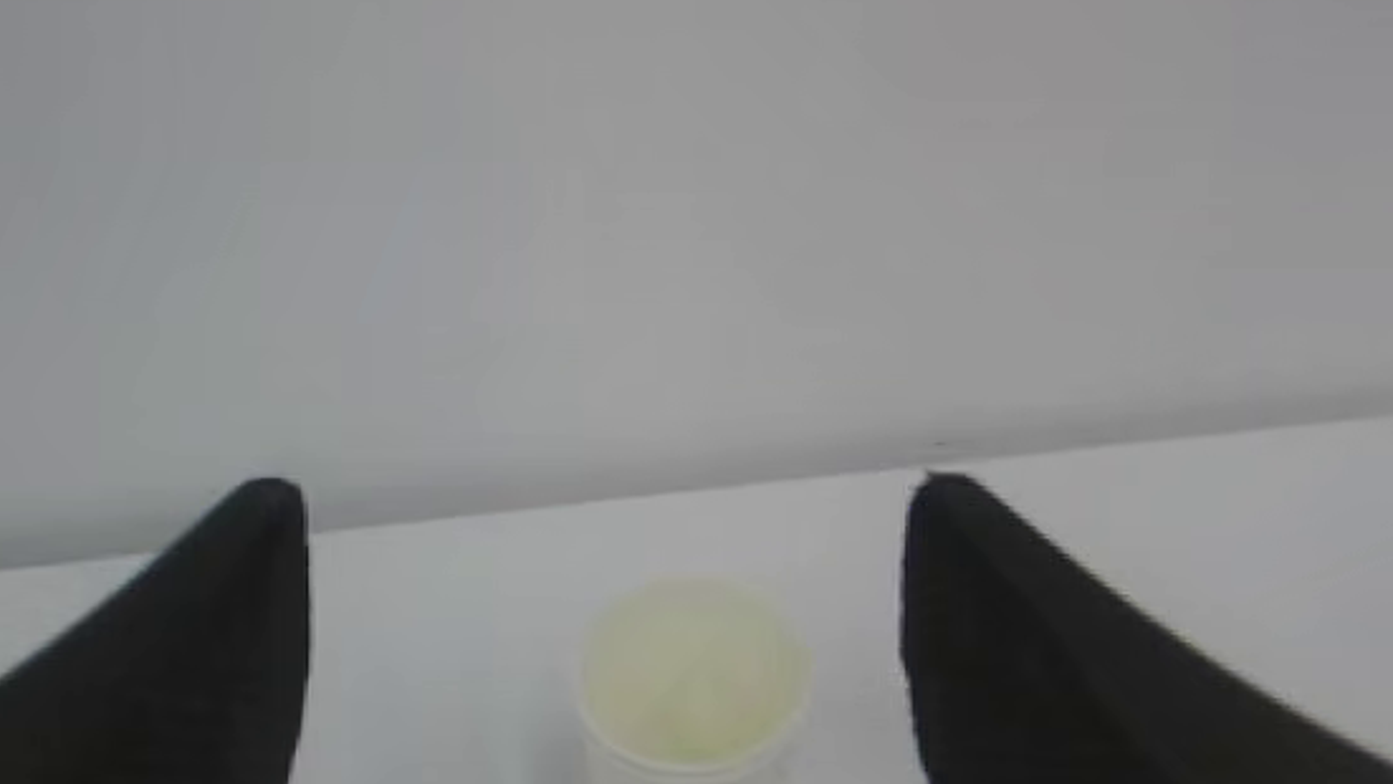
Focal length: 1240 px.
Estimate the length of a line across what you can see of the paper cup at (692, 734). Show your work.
Real size ≈ 5.4 cm
Edge pixels: (585, 734), (792, 734)
Size in pixels = 792 − 585 = 207 px
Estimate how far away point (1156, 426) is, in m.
0.593
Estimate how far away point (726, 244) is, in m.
0.511
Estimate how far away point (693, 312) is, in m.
0.527
